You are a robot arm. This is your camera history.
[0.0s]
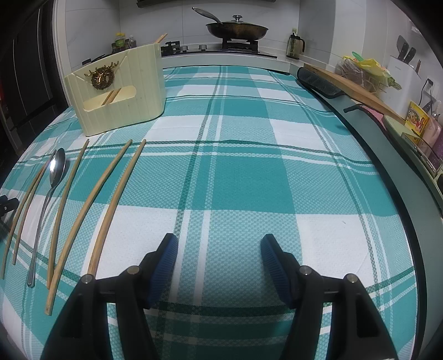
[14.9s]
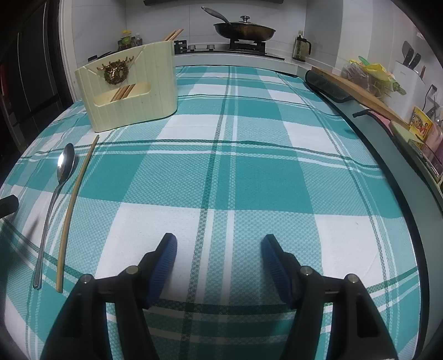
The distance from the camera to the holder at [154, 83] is 19.4 centimetres.
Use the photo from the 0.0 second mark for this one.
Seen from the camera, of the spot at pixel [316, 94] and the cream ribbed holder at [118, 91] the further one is the spot at pixel [316, 94].
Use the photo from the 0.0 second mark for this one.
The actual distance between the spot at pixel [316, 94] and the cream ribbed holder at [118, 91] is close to 47.2 centimetres.
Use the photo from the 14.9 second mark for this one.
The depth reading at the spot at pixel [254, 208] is 14.0 centimetres.
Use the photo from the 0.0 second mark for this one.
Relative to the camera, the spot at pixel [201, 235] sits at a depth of 12.5 centimetres.
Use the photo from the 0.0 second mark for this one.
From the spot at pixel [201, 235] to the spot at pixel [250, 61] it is 66.2 centimetres.
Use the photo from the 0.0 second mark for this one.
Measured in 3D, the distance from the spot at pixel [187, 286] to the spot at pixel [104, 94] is 26.9 centimetres.
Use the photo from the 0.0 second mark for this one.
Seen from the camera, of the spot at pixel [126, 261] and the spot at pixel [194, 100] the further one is the spot at pixel [194, 100].
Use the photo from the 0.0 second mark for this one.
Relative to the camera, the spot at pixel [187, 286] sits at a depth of 10.0 centimetres.
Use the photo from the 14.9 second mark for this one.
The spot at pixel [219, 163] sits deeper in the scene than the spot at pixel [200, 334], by 9.6 centimetres.
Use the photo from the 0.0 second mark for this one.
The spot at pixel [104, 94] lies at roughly 18.0 centimetres from the camera.
